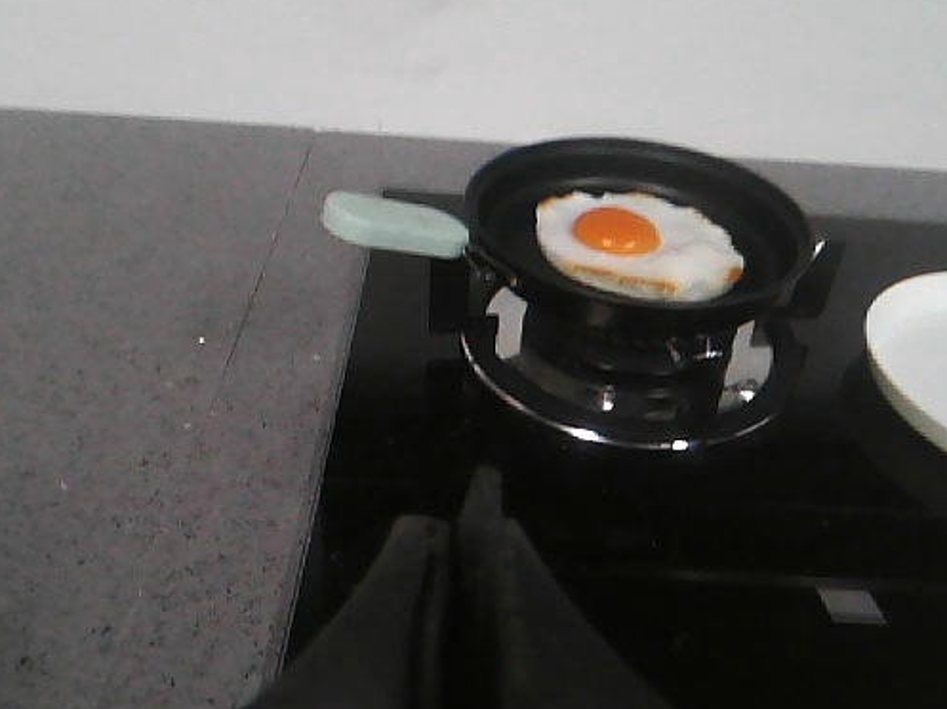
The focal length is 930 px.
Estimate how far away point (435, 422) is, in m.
0.447
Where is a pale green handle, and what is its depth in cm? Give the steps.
Position in the image: (370, 222)
Edges: (322, 211), (467, 241)
Span in pixels = sqrt((467 - 322)^2 + (241 - 211)^2) = 148 px
Real span: about 6.1 cm
Depth = focal length * real span / span in pixels = 930 * 6.1 / 148 = 38.3 cm
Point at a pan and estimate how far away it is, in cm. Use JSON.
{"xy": [766, 227], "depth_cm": 46.1}
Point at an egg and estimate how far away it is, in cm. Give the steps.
Position in the image: (631, 243)
Edges: (537, 232), (741, 257)
Span in pixels = sqrt((741 - 537)^2 + (257 - 232)^2) = 206 px
Real span: about 9.7 cm
Depth = focal length * real span / span in pixels = 930 * 9.7 / 206 = 43.8 cm
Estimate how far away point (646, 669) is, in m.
0.343
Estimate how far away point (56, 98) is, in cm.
71.6
